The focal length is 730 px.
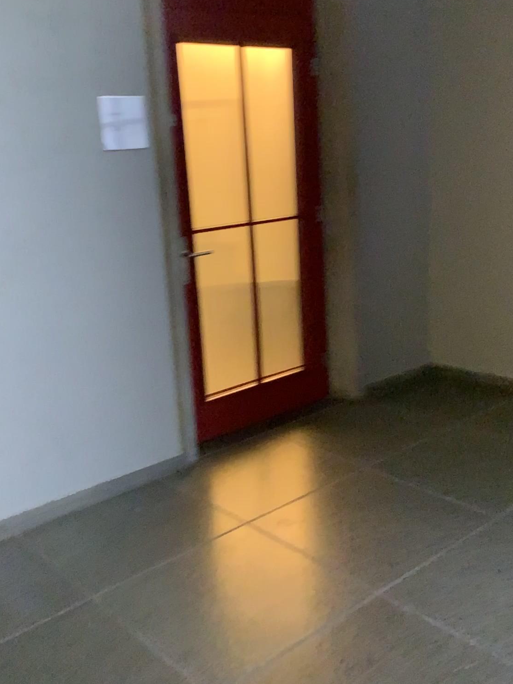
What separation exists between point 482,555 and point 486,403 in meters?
1.67

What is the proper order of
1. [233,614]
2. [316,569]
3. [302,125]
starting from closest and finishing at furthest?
[233,614]
[316,569]
[302,125]

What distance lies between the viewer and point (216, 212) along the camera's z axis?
12.1 feet

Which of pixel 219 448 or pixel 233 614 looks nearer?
pixel 233 614

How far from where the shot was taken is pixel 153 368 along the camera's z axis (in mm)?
3364

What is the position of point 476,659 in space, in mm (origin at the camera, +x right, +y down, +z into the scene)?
(627, 906, 2119)

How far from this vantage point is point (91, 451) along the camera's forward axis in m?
3.21

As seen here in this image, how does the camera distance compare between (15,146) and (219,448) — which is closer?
(15,146)

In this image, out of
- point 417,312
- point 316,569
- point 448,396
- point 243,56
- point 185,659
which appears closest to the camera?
point 185,659

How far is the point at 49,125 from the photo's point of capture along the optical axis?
2.86m

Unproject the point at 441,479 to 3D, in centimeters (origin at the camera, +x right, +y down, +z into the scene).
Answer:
(82, 61, 327)

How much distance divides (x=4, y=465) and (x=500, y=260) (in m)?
2.88

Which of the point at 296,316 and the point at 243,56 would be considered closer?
the point at 243,56

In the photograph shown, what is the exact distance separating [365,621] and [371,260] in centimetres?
242

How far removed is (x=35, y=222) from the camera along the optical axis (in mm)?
2883

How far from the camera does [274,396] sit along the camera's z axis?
416 centimetres

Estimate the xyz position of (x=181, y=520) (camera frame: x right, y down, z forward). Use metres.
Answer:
(-0.31, 0.73, 3.02)

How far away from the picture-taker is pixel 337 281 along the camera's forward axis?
13.7ft

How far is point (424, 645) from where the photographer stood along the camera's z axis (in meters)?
2.19

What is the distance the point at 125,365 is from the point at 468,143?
238 cm

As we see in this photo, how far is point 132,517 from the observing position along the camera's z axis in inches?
121

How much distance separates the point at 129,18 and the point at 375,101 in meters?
1.67

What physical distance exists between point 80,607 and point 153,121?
6.48 feet
